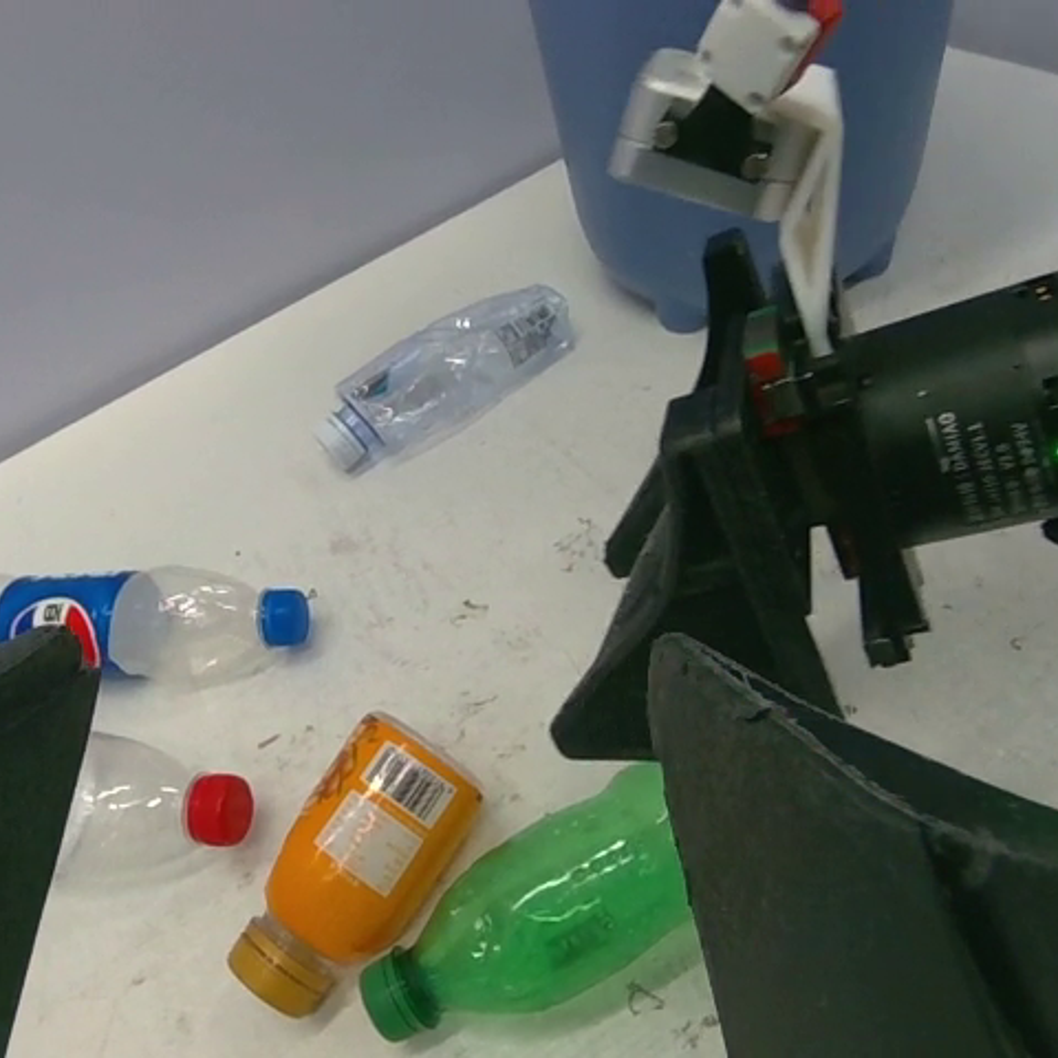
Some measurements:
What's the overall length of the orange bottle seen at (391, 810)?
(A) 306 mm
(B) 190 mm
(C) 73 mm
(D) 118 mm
D

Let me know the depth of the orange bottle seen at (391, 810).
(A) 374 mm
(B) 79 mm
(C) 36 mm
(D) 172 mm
A

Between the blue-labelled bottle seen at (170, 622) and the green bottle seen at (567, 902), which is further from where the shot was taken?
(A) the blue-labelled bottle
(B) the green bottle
A

